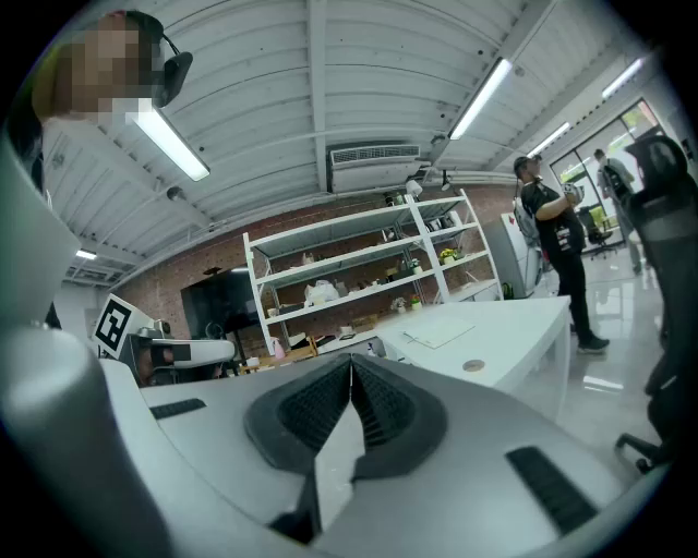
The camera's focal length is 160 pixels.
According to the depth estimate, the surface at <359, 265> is 2.37 m from the camera.
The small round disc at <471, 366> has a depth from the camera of 0.34 m.
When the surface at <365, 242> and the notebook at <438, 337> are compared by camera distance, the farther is the surface at <365, 242>.
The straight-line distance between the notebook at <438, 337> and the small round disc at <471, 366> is 0.26 m.
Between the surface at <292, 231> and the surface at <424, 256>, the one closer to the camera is the surface at <292, 231>.
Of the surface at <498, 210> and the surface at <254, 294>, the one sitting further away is the surface at <498, 210>.
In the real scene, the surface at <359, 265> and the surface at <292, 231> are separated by 1.06 m, point to point.
